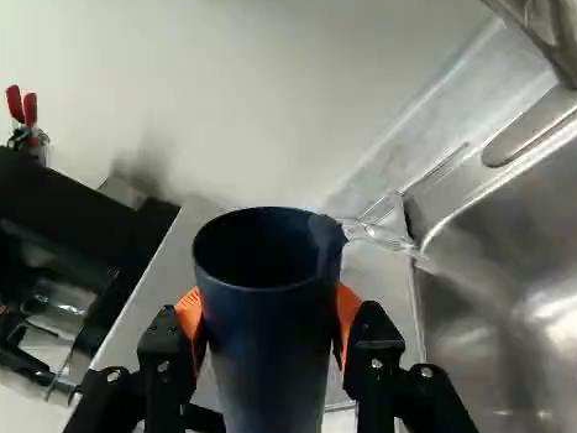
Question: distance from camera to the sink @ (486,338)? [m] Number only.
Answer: 0.41

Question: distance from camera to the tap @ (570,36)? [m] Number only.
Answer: 0.29

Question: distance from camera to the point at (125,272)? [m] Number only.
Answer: 0.44

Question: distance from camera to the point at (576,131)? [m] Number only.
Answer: 0.33

